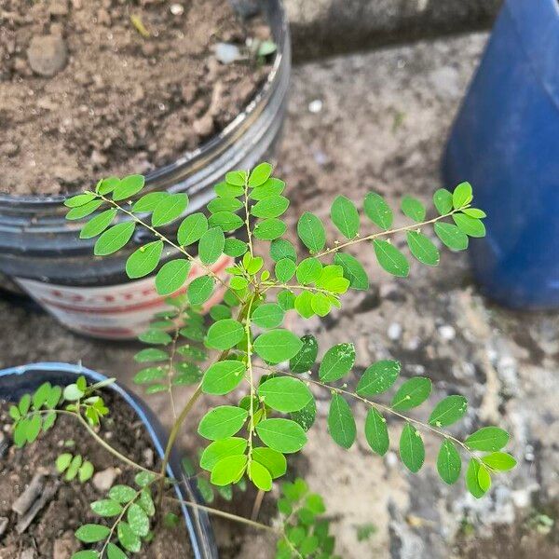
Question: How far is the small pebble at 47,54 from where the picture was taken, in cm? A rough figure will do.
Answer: around 46 cm

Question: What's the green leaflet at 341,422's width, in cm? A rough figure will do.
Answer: around 1 cm

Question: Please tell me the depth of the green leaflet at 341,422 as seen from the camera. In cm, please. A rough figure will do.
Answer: around 35 cm

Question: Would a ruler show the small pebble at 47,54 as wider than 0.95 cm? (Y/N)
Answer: Y

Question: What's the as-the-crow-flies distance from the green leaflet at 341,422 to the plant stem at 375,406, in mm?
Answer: around 20 mm

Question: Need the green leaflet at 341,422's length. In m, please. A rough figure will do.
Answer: around 0.02 m

